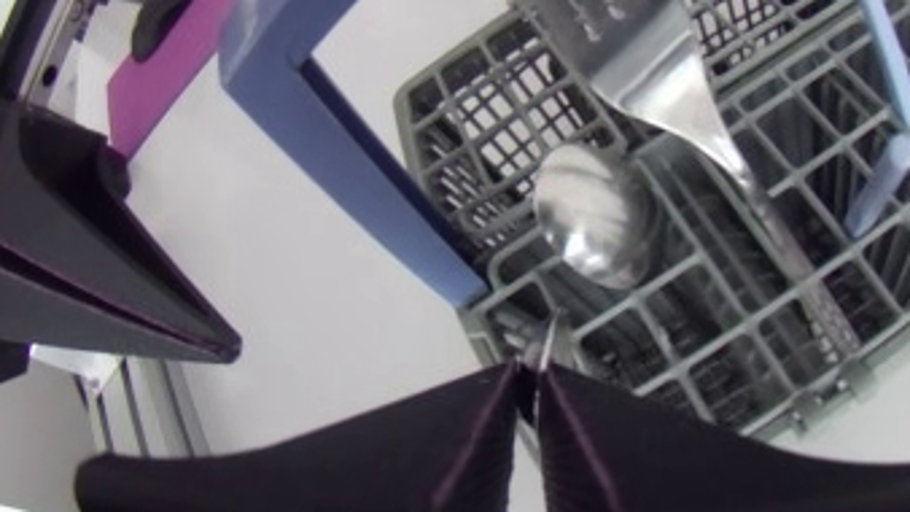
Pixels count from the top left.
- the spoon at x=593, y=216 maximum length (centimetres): 3.3
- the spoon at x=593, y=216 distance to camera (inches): 4.9
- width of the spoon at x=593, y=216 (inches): 0.9
